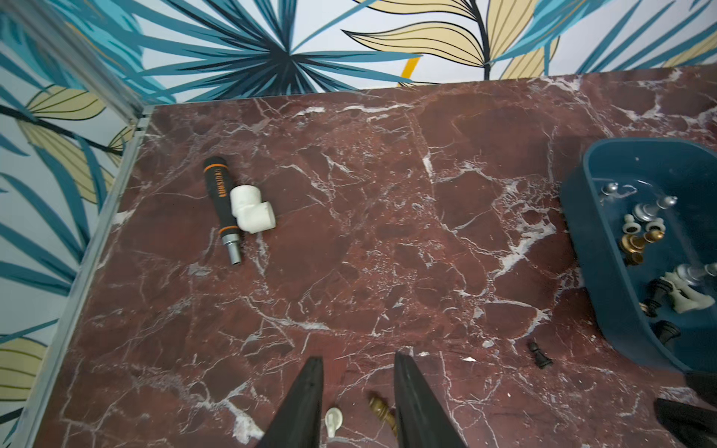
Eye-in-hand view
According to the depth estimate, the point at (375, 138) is 0.404 m from the camera.
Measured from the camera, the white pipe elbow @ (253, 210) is 0.323 m away.
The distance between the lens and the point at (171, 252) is 0.340 m.
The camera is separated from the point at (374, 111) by 0.426 m.
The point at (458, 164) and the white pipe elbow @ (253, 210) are 0.300 m apart.
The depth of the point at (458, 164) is 0.379 m.
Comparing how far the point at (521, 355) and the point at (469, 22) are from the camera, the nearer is the point at (521, 355).
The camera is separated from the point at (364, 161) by 0.387 m.
